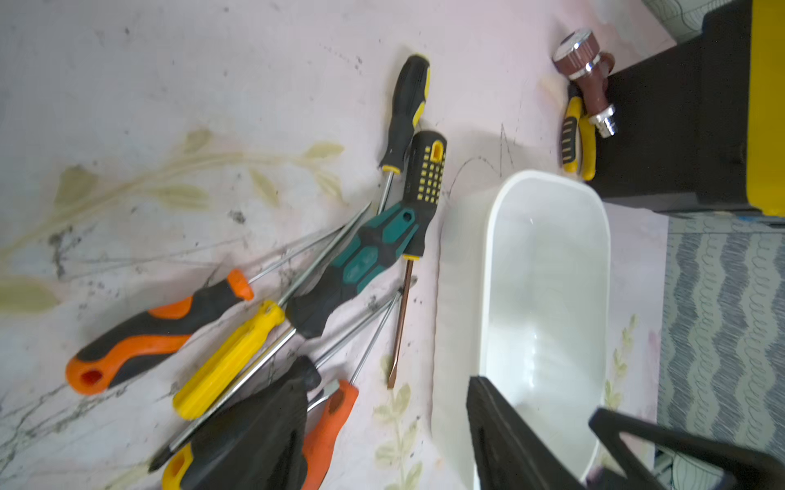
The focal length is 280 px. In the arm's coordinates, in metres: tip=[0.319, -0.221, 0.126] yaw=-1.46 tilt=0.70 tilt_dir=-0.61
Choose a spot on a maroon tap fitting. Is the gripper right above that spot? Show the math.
Maroon tap fitting: pixel (584, 74)
Where the gripper would land: (320, 331)
Offset right in the picture ≈ 0.290 m
Offset up in the picture ≈ 0.227 m
Picture right, in the arm's axes = (cos(yaw), sin(yaw)) = (cos(-1.46), sin(-1.46)) = (0.111, -0.994)
Picture up, in the arm's axes = (-sin(yaw), cos(yaw)) = (0.994, 0.111)
Move = offset right × picture right + offset up × picture up = 0.290 × (0.111, -0.994) + 0.227 × (0.994, 0.111) = (0.258, -0.263) m
Target = tip + move = (0.319, -0.221) + (0.258, -0.263) = (0.577, -0.484) m
Length of the move = √(0.258² + (-0.263)²) = 0.368 m
Lined up (within 0.02 m)? 0.368 ≥ 0.02, so no
